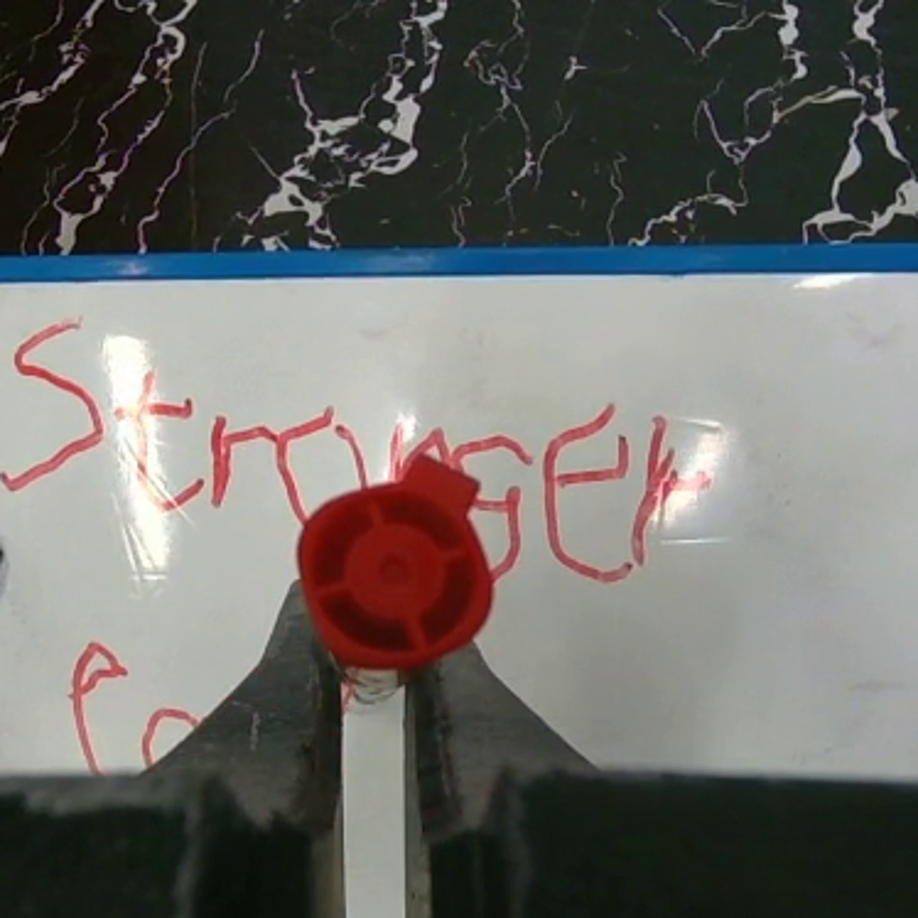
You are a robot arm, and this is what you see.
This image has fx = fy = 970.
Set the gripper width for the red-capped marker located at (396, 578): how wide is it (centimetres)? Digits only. 1.5
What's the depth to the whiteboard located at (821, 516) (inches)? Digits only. 7.9
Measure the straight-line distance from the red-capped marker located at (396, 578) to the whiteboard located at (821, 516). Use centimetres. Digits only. 14.9
